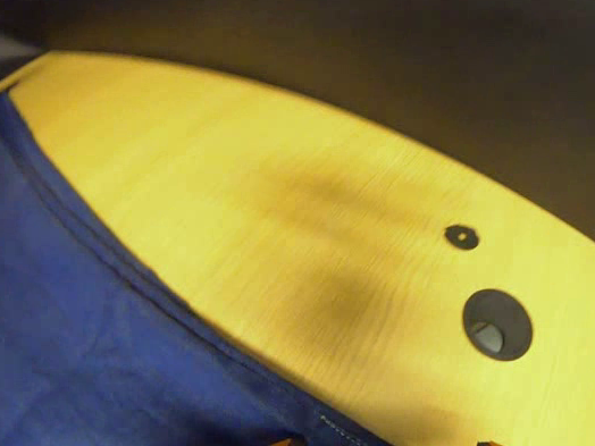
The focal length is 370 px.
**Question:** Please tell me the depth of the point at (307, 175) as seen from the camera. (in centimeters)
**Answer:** 27.2 centimeters

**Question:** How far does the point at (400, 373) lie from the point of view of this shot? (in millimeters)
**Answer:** 177 millimeters

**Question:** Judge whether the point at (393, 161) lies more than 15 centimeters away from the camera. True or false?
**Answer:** true

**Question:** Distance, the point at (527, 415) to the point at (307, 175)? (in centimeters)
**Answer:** 24.3 centimeters

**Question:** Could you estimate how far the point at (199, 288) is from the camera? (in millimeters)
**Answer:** 206 millimeters

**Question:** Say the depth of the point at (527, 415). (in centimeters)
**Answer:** 15.6 centimeters

